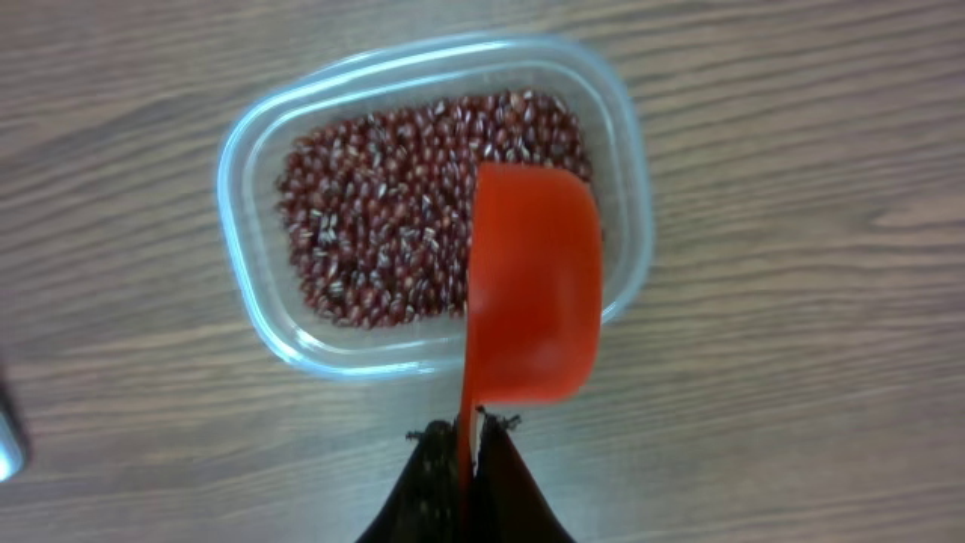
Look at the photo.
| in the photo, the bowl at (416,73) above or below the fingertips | above |
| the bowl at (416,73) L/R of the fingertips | left |
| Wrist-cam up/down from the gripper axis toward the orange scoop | up |
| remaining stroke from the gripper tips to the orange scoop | 0.009 metres |
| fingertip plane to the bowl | 0.122 metres |
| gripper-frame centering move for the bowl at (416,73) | left by 0.023 metres, up by 0.062 metres |
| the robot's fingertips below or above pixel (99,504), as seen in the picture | above |
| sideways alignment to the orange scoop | right by 0.008 metres |
